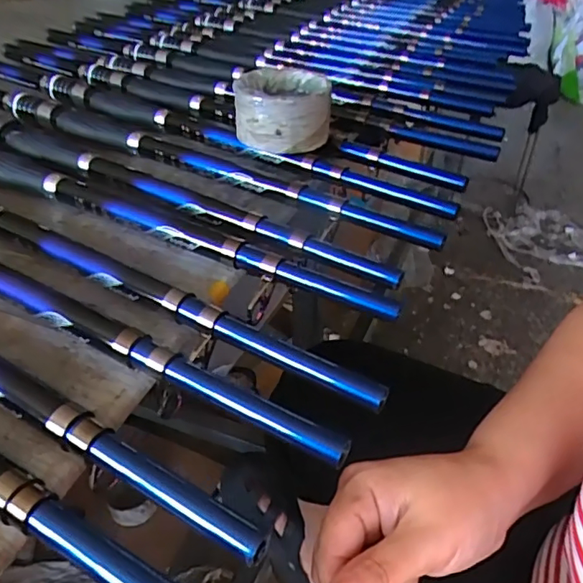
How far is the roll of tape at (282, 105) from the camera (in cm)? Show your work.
Edge pixels: (234, 110), (330, 110)
Physical span: about 8.4 cm
Span in pixels = 330 - 234 = 96 px
Focal length: about 540 px
Depth = focal length * physical span / span in pixels = 540 * 8.4 / 96 = 47.2 cm
